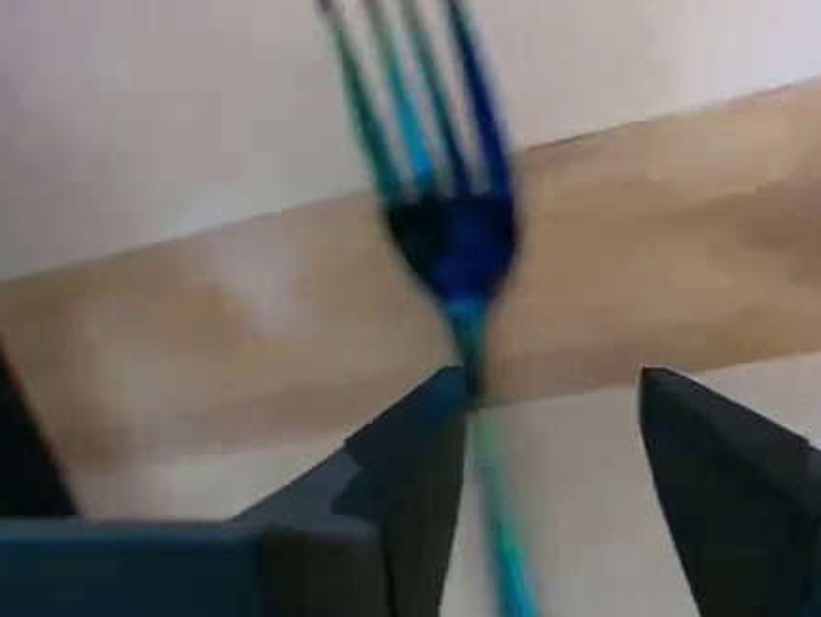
required lateral move for the blue fork located at (x=428, y=165) - Left.
the blue fork located at (x=428, y=165) approach depth from the fingertips - 0.6 inches.
EE-frame vertical error the blue fork located at (x=428, y=165) - Up: 1.5 inches.
